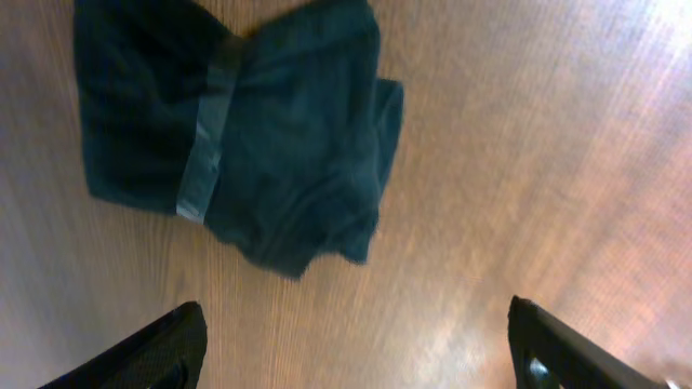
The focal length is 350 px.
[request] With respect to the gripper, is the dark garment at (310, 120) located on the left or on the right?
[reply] left
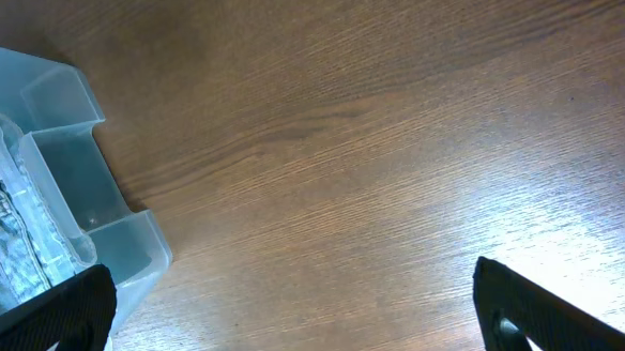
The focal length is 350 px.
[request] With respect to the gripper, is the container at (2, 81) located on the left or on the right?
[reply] left
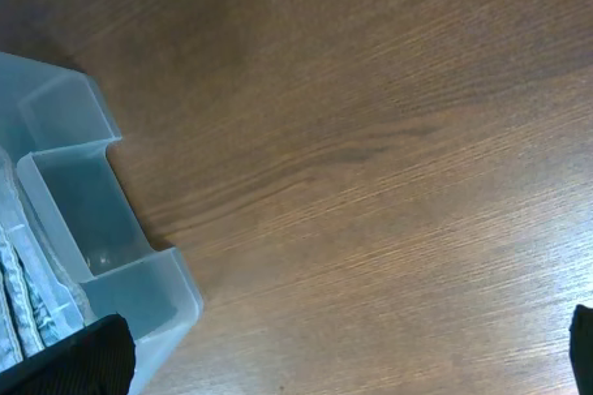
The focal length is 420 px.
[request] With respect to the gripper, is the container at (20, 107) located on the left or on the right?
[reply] left
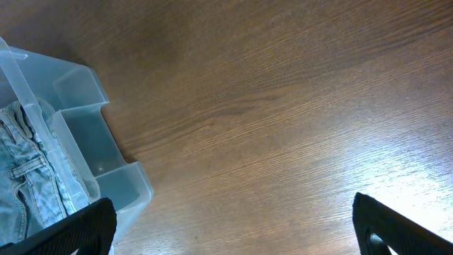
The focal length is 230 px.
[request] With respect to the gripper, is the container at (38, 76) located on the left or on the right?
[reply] left
